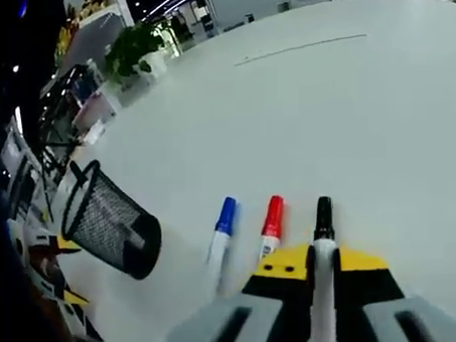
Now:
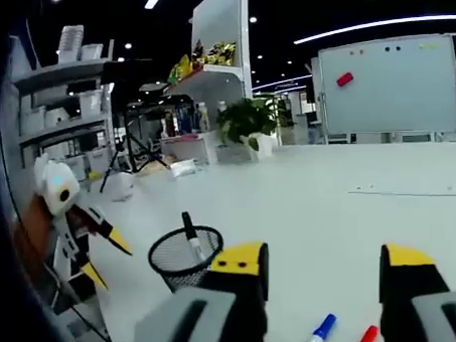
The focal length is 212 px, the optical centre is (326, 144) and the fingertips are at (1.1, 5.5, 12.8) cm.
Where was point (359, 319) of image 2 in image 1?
[261, 194]
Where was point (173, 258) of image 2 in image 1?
[93, 229]
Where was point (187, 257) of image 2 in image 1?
[101, 221]
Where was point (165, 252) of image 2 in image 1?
[86, 228]
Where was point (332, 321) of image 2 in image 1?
[232, 206]
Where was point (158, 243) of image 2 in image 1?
[78, 223]
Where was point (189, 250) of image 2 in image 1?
[100, 214]
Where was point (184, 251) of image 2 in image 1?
[98, 218]
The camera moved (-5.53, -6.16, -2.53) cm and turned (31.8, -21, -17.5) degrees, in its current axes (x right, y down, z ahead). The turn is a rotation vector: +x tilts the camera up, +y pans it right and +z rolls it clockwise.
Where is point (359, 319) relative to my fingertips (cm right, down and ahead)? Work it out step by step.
In image 1: (261, 194)
Lens distortion: too large to triangulate
Depth ~ 16.1 cm
Right of the camera ~ 3.4 cm
Down from the camera ~ 18.1 cm
Offset = (right, down, depth) - fingertips = (3.4, 18.1, 16.1) - (1.1, 5.5, 12.8) = (2.3, 12.6, 3.3) cm
If I closed now, would that point be between the fingertips? no
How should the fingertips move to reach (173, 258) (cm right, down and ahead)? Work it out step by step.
In image 1: (93, 229)
Lens distortion: too large to triangulate
Depth ~ 16.2 cm
Right of the camera ~ -16.8 cm
Down from the camera ~ 12.5 cm
Offset = (right, down, depth) - fingertips = (-16.8, 12.5, 16.2) - (1.1, 5.5, 12.8) = (-17.9, 7.0, 3.4) cm
If I closed now, would that point be between the fingertips? no
